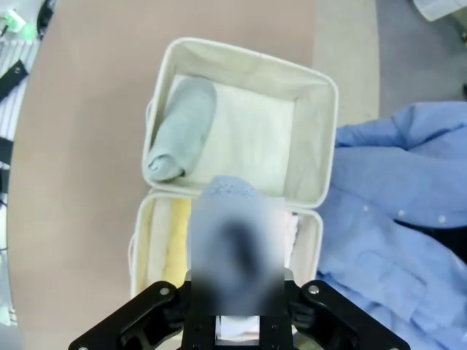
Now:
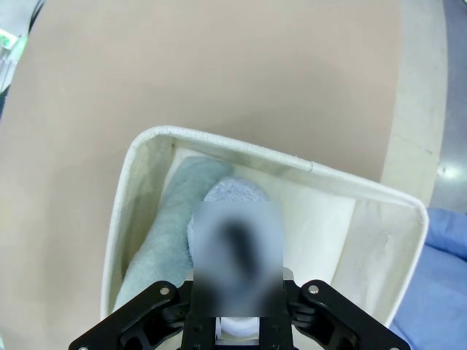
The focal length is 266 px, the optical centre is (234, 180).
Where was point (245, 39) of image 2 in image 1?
[213, 12]
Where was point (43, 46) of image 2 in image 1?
[69, 18]
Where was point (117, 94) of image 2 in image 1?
[132, 45]
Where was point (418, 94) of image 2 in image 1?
[352, 67]
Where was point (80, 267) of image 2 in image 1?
[102, 171]
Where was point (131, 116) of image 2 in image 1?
[143, 58]
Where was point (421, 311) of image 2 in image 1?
[364, 178]
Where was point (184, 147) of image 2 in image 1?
[179, 73]
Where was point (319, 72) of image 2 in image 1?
[261, 29]
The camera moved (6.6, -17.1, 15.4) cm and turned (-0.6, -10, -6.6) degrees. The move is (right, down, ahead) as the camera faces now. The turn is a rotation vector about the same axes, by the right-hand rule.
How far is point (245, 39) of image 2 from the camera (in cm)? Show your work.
Match in image 1: (213, 12)
Lens distortion: too large to triangulate
Depth by eye: about 32.1 cm
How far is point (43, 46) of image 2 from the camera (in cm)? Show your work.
Match in image 1: (69, 18)
Lens distortion: too large to triangulate
Depth by eye: about 29.6 cm
